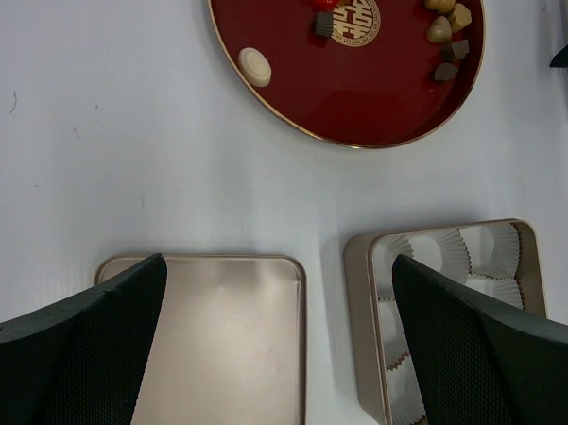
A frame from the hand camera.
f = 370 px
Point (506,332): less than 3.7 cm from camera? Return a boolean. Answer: false
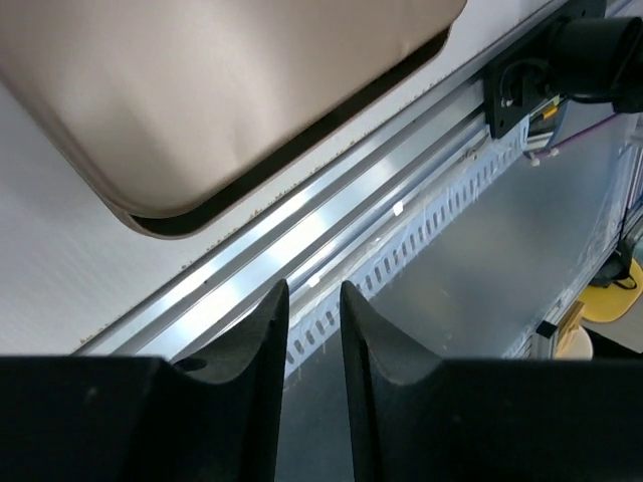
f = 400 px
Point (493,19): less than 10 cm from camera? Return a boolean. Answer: false
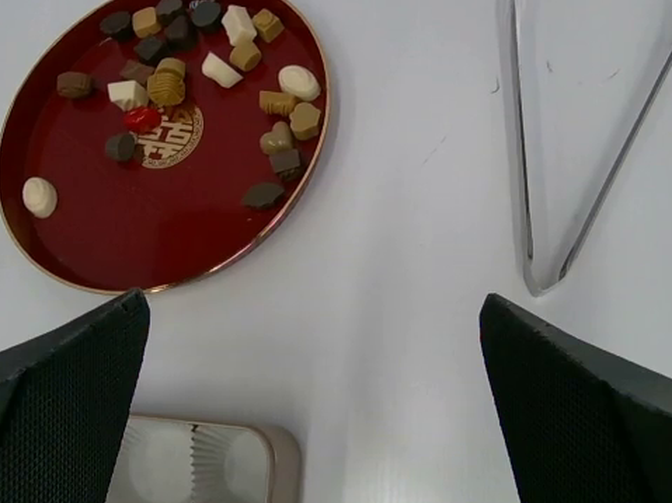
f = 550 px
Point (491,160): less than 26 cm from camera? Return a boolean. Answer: false
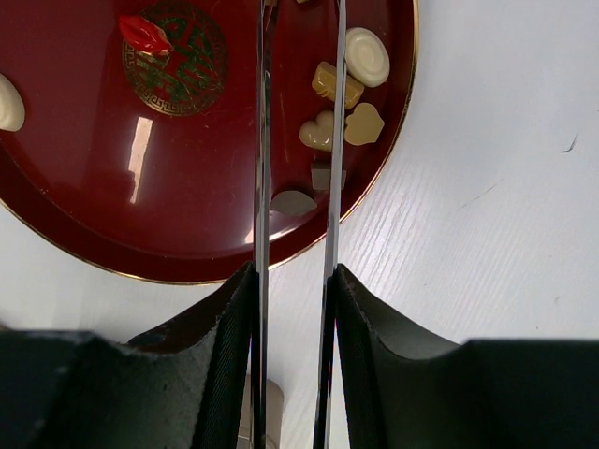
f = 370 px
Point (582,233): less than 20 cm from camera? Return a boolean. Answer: false
